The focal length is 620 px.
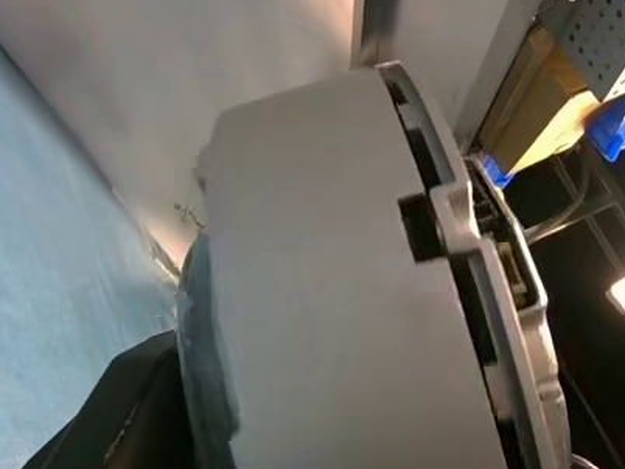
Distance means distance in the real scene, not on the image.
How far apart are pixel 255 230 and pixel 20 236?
41.6 centimetres

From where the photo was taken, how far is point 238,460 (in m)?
0.07

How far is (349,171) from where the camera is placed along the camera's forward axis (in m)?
0.08

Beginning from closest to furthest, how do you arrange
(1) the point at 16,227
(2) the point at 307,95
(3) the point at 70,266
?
(2) the point at 307,95
(1) the point at 16,227
(3) the point at 70,266

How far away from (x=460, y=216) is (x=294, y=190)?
0.068 feet

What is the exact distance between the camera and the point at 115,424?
0.07 meters

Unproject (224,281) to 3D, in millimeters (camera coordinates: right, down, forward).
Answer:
(-10, 6, 72)

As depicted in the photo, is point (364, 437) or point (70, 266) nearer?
point (364, 437)

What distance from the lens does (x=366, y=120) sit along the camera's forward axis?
0.261 feet

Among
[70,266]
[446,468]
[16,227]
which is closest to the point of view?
[446,468]

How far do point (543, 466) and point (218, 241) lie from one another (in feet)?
0.15

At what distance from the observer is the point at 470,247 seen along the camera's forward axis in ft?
0.22

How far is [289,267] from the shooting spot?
71 mm

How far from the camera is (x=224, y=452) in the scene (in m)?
0.07

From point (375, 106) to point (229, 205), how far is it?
0.02m

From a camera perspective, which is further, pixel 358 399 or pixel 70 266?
pixel 70 266

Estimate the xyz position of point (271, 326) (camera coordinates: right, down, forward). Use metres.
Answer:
(-0.004, 0.010, 0.069)

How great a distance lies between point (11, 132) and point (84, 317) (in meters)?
0.17

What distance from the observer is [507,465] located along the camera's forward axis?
64 mm

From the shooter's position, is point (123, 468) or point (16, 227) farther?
point (16, 227)

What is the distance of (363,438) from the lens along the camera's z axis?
0.07 m

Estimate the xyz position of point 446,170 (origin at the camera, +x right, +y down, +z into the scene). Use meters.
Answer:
(0.016, -0.008, 0.072)
